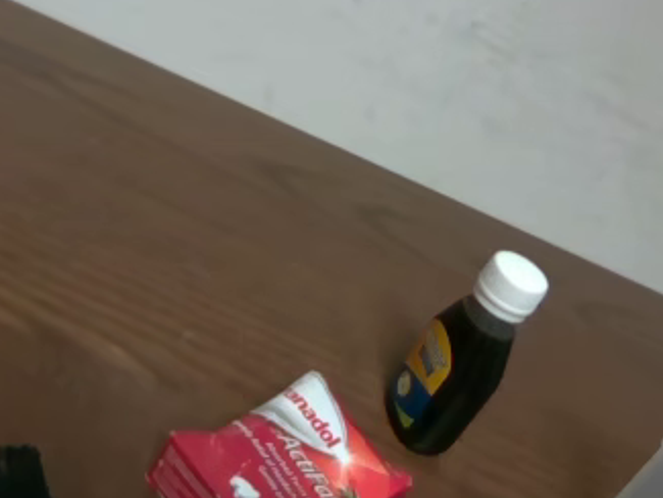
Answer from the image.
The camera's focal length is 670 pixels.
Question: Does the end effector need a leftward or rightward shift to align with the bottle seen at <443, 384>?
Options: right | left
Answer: right

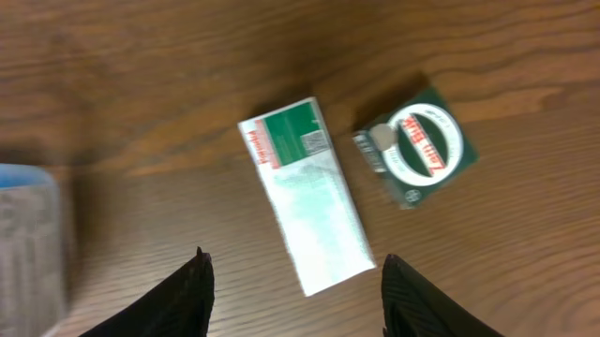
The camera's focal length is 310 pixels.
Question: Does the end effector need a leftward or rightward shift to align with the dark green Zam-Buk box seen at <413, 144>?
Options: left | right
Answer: right

